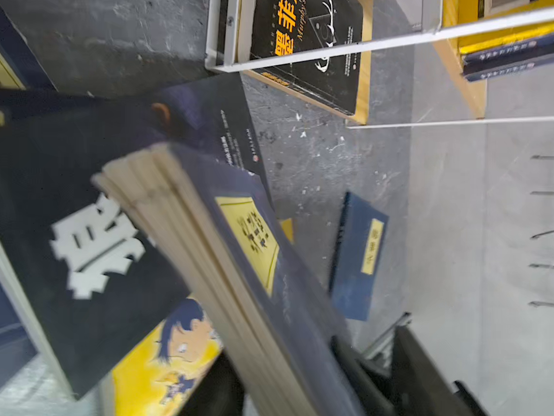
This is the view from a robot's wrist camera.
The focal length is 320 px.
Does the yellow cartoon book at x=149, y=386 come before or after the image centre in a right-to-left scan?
after

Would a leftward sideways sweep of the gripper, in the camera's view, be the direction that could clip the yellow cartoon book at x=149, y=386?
yes

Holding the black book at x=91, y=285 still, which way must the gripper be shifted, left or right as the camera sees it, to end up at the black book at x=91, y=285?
left

